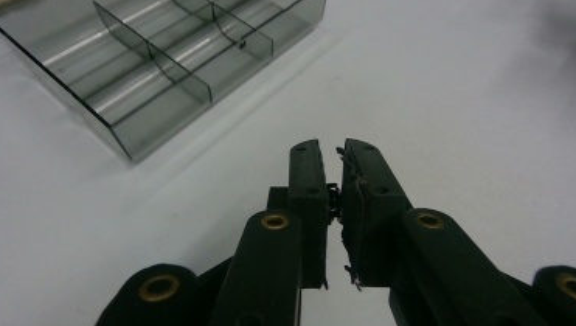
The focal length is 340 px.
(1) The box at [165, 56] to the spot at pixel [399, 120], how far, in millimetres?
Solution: Just about 166 millimetres.
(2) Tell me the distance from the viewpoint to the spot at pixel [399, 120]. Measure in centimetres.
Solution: The spot at pixel [399, 120] sits about 23.6 centimetres away.
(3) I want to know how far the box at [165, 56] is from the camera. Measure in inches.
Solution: That's 8.8 inches.
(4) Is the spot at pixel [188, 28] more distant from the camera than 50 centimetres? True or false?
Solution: false
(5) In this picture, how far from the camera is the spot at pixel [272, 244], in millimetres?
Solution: That's 67 millimetres.
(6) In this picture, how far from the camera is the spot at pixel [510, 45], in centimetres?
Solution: Roughly 28.3 centimetres from the viewpoint.
